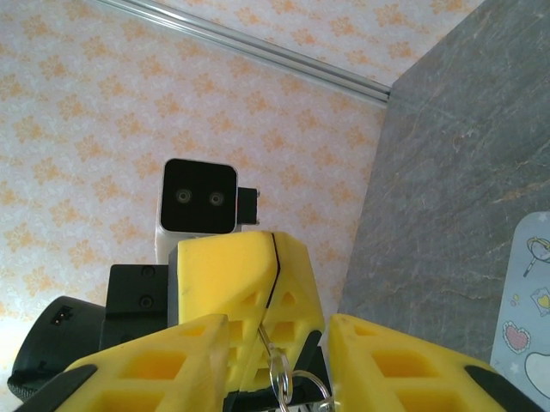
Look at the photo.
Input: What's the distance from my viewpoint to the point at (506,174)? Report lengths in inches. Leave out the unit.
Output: 13.5
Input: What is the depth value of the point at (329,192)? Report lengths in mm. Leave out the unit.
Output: 773
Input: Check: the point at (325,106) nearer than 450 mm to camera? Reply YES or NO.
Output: NO.
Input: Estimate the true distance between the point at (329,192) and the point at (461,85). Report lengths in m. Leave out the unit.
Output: 0.362
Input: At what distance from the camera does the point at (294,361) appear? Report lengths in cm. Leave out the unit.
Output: 12.1
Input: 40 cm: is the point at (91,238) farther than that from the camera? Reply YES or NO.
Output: YES.
